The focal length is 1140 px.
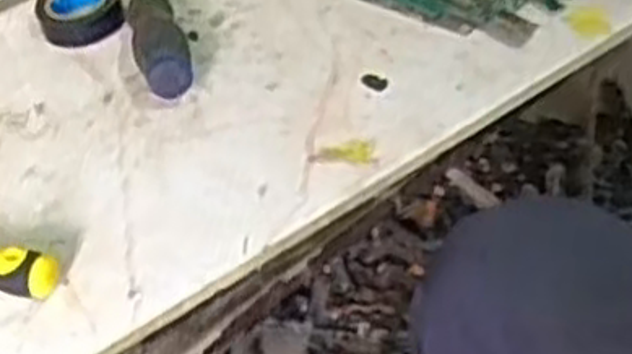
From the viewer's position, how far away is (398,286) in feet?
3.474

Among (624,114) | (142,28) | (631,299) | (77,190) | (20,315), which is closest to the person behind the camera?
(631,299)

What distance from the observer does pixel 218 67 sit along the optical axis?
654 mm

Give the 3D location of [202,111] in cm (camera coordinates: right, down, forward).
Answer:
(-6.3, -3.6, 62.8)

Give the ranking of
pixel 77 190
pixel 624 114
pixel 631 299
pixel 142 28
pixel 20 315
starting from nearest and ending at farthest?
pixel 631 299, pixel 20 315, pixel 77 190, pixel 142 28, pixel 624 114

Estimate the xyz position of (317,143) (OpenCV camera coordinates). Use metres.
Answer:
(0.001, -0.017, 0.591)

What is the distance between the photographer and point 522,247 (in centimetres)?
48.6

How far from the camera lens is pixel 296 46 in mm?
655

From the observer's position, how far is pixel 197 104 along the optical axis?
0.631 metres

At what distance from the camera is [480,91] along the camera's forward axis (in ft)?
1.961

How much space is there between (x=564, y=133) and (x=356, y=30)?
517 millimetres

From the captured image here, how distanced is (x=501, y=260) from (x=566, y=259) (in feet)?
0.089

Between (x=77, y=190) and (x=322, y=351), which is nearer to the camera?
(x=77, y=190)

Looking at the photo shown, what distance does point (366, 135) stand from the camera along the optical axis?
1.946ft

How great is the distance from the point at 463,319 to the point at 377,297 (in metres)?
0.579

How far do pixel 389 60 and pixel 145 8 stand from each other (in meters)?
0.144

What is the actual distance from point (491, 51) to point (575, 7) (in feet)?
0.194

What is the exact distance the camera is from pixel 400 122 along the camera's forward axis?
597 millimetres

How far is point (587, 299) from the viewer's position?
0.463 meters

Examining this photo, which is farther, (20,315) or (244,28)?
(244,28)

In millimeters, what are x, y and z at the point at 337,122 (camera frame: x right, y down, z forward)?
(11, -29, 602)

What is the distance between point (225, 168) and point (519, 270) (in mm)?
178

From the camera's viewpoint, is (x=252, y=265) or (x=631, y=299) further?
(x=252, y=265)
